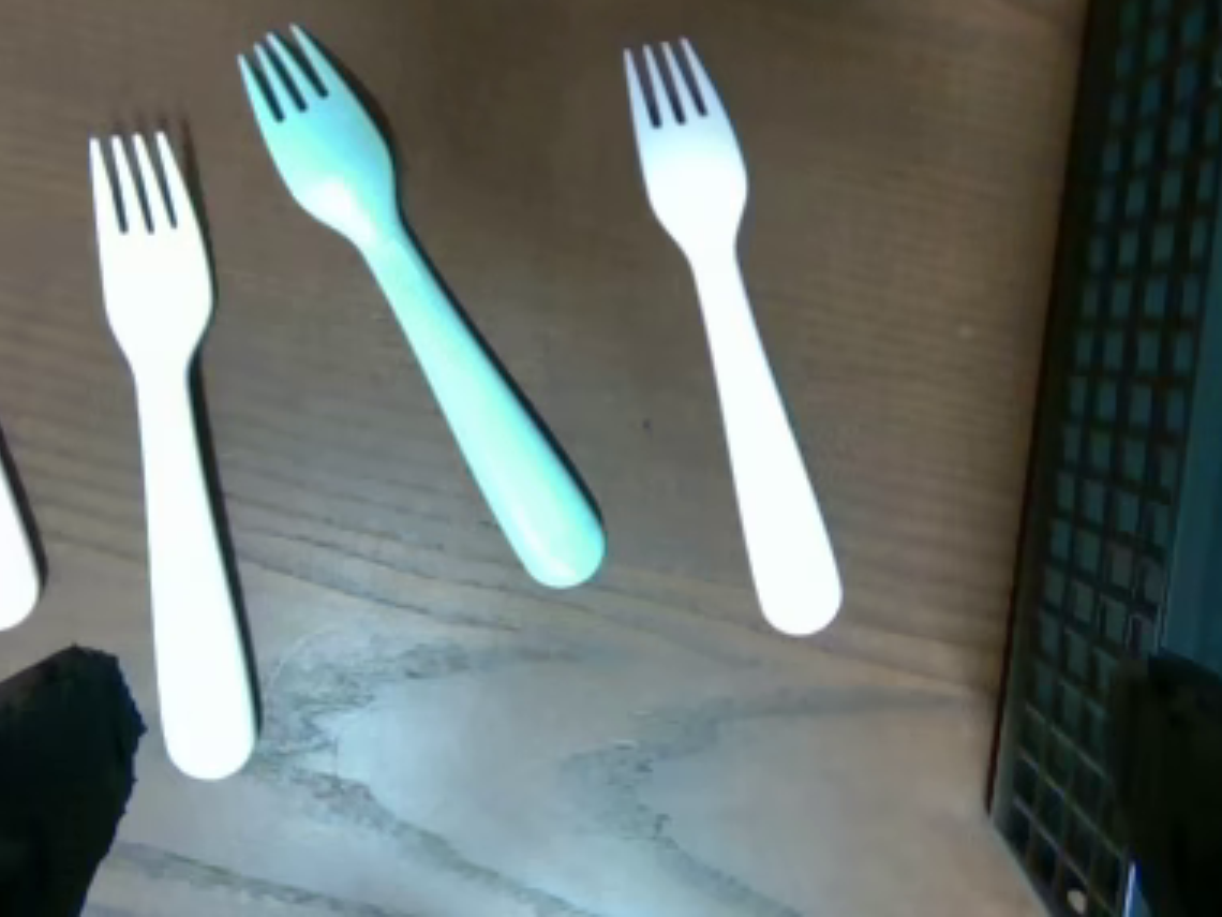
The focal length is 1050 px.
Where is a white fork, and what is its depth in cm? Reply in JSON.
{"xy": [155, 284], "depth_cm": 26.0}
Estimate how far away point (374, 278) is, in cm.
26.8
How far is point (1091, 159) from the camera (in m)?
0.27
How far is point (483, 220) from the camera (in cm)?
27.1
